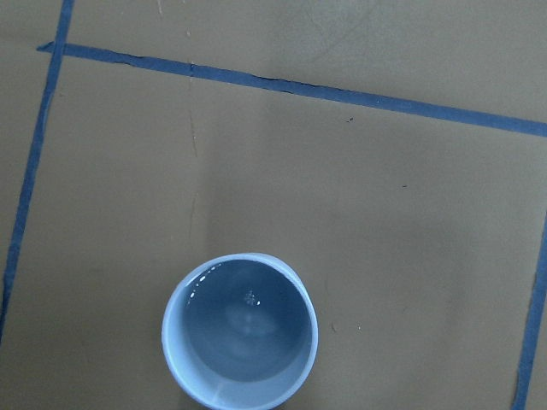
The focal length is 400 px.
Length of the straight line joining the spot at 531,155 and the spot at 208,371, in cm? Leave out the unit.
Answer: 27.1
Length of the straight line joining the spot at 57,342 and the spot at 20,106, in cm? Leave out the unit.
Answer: 19.2
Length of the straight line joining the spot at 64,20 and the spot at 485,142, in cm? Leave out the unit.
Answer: 34.3
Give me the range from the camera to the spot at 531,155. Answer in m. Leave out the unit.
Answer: 0.291
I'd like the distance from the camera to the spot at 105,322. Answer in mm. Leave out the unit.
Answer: 307
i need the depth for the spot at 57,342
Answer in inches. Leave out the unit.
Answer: 12.2
